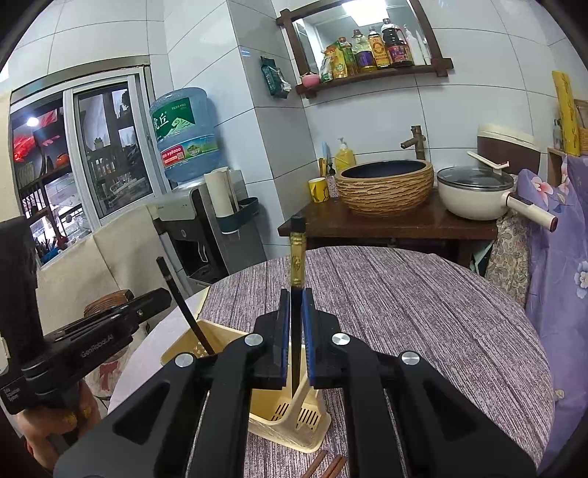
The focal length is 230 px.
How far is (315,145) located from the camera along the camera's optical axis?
1115mm

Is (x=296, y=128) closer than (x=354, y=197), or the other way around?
(x=354, y=197)

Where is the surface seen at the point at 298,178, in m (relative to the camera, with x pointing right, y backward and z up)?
(0.019, -1.012, 0.271)

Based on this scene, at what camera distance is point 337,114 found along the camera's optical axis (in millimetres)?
981

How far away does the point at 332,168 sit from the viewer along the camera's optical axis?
1077 millimetres

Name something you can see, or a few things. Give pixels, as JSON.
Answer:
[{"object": "gold band", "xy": [298, 257]}, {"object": "holder", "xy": [287, 408]}]

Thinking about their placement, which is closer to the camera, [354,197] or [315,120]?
[354,197]

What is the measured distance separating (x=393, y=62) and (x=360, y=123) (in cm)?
35.6

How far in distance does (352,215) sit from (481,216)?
1.513ft

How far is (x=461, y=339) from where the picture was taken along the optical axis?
0.248m

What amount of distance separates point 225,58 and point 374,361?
1045 mm

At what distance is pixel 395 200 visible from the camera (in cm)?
65.1

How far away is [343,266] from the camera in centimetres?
52.4

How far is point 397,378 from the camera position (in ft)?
0.192

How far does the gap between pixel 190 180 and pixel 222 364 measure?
911 mm

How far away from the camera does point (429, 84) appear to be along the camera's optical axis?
2.259ft

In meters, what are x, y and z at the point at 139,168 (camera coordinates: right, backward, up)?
(-0.753, -0.874, 0.337)
